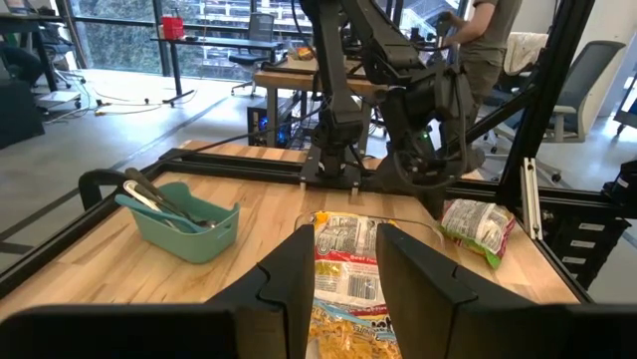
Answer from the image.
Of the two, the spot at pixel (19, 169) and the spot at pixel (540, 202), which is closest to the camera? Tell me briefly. The spot at pixel (540, 202), I think.
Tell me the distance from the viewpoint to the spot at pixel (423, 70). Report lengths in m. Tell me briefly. About 0.45 meters.
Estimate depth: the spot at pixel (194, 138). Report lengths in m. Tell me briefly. The depth is 3.10 meters.
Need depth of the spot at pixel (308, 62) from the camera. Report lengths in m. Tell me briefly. 2.02 meters, roughly.
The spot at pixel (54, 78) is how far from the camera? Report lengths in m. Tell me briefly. I'd say 3.89 meters.
